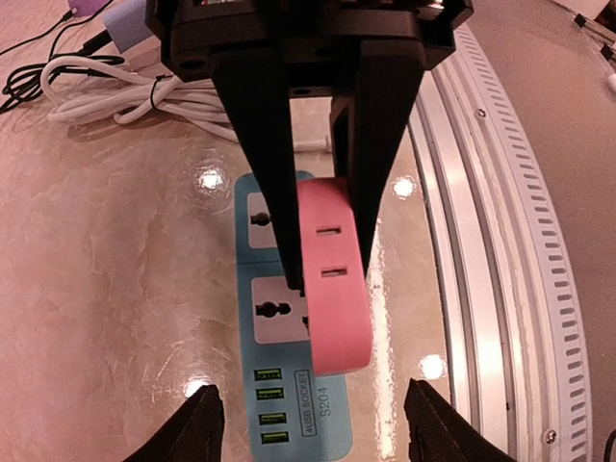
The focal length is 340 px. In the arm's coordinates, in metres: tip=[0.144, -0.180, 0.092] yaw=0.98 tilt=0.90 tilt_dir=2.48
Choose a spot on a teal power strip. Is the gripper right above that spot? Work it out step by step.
Teal power strip: at (295, 409)
Going straight down, the gripper lands at: (302, 394)
Gap right in the image: about -0.004 m
Gap up in the image: about -0.007 m
Image right, in the arm's axes = (cos(yaw), sin(yaw)) = (cos(0.98), sin(0.98)) = (0.557, 0.830)
Image up, in the arm's axes = (-sin(yaw), cos(yaw)) = (-0.830, 0.557)
Move = gap right * image right + gap up * image up = -0.004 * (0.557, 0.830) + (-0.007) * (-0.830, 0.557) = (0.004, -0.007) m
New position = tip + move = (0.144, -0.180) + (0.004, -0.007) = (0.148, -0.187) m
Length of the move = sqrt(0.004^2 + (-0.007)^2) = 0.008 m
Lined up (within 0.02 m)? 0.008 < 0.02, so yes
